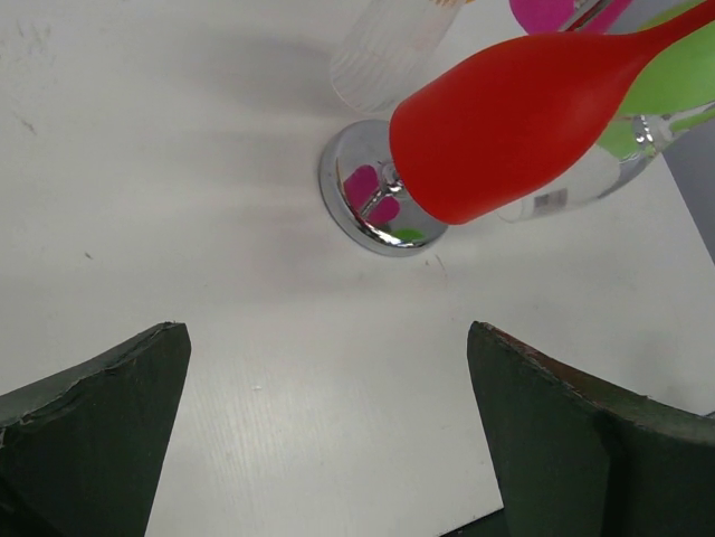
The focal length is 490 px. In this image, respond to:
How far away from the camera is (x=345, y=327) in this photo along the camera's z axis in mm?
429

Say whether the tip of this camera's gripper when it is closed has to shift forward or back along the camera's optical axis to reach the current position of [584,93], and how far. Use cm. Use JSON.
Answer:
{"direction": "forward", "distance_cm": 6.9}

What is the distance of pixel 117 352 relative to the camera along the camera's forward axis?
111 mm

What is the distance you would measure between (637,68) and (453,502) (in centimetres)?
35.3

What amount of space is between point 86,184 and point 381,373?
0.951ft

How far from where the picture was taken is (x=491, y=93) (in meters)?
0.234

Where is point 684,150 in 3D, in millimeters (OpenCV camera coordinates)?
(529, -191, 810)

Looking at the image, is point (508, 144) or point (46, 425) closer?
point (46, 425)

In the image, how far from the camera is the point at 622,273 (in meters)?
0.628

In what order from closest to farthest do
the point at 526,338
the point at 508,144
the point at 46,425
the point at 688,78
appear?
the point at 46,425 < the point at 508,144 < the point at 688,78 < the point at 526,338

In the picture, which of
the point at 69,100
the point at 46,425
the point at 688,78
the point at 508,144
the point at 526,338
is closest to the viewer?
the point at 46,425

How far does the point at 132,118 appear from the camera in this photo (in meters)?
0.407

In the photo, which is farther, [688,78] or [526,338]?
[526,338]

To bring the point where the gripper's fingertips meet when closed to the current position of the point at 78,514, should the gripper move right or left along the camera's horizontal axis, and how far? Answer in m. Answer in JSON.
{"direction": "left", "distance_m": 0.040}

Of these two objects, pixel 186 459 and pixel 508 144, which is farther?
pixel 186 459

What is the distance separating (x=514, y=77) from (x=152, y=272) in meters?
0.288

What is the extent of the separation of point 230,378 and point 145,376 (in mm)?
267

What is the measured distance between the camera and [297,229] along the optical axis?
17.36 inches

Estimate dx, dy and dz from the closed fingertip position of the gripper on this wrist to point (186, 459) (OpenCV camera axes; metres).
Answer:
(-0.113, 0.116, 0.187)

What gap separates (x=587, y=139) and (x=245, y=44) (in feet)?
1.243

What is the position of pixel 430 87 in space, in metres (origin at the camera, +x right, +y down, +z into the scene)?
(0.039, -0.098, 0.266)

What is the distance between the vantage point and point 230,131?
1.462ft

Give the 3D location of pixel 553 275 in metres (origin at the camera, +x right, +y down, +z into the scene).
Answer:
(0.224, 0.009, 0.569)

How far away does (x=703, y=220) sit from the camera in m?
0.797

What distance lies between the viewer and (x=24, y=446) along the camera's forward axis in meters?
0.068

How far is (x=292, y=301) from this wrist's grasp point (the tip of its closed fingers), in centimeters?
27.0

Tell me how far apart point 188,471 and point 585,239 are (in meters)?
0.525
